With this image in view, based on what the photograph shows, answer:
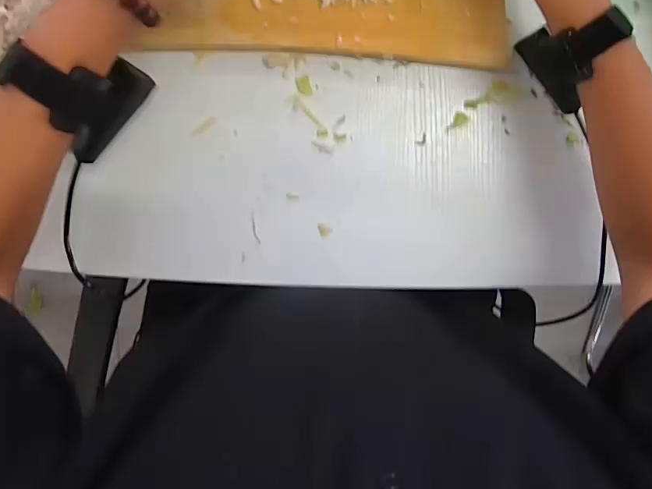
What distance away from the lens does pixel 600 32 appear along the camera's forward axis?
0.255 metres

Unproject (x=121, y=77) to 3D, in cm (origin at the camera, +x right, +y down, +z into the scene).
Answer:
(-12.8, -10.5, 27.0)

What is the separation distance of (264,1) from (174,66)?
0.283ft

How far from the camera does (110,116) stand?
27.9 cm

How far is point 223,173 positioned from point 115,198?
0.299 ft

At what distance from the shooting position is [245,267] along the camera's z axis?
372 millimetres

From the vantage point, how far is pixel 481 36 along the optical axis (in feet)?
1.125

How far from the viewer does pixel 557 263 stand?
397mm

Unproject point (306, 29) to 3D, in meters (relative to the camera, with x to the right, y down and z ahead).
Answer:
(-0.013, -0.158, 0.328)

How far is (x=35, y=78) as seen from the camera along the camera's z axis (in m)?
0.207

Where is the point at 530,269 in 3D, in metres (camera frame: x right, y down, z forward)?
(0.180, 0.024, 0.395)

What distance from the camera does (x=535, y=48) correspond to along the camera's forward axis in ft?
1.072

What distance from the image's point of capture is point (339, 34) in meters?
0.329

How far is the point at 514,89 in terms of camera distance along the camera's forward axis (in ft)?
1.199
